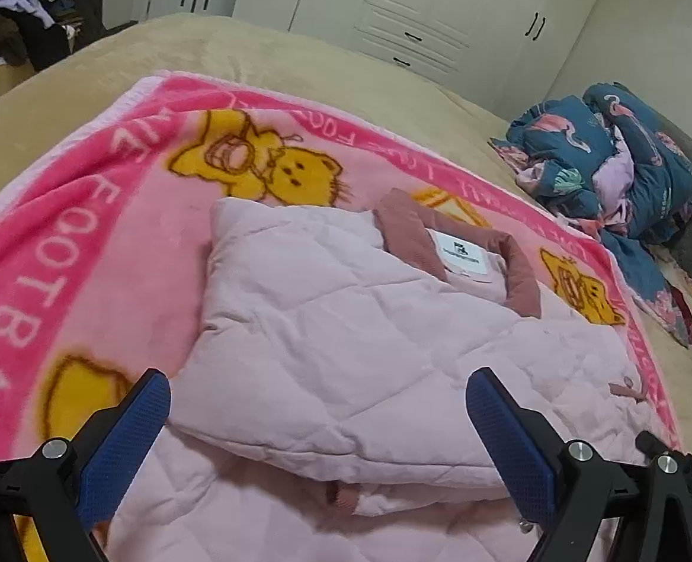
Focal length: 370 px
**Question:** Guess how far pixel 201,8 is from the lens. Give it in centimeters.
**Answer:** It's 217.9 centimeters away.

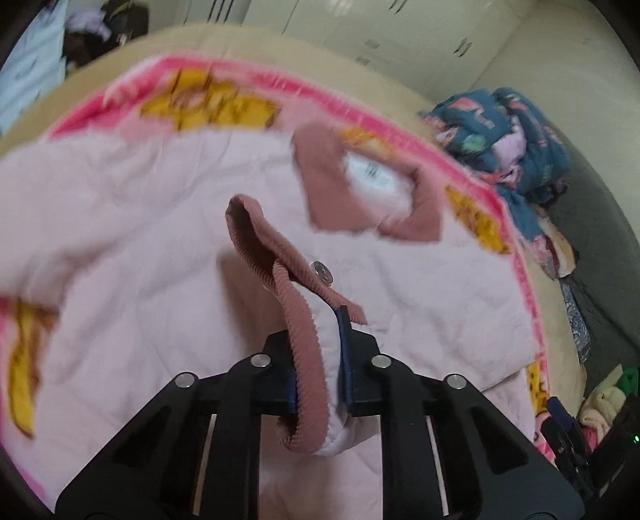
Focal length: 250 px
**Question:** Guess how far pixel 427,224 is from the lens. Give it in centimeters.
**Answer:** It's 30.8 centimeters away.

